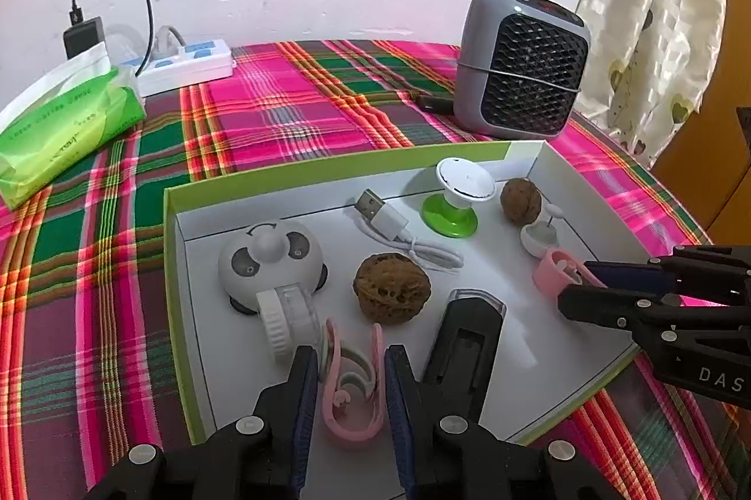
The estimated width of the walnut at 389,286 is 0.030 m.
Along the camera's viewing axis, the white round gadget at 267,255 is 0.142 m out.
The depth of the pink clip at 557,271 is 0.161 m.
